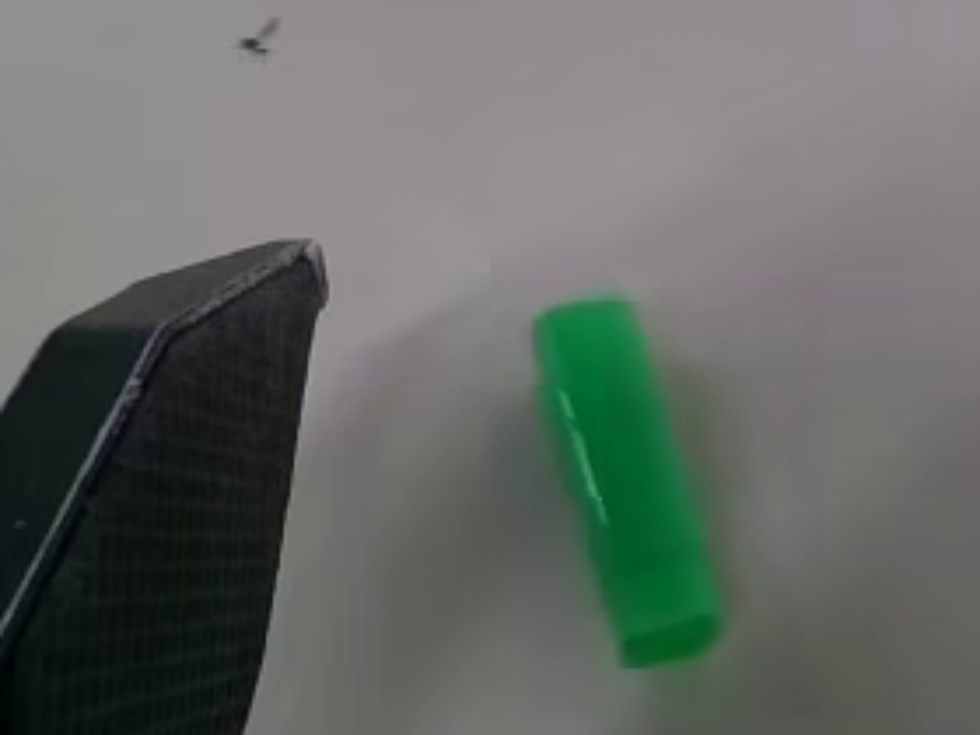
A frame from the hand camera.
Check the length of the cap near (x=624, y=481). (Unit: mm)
35 mm
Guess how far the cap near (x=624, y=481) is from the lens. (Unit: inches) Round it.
5 in
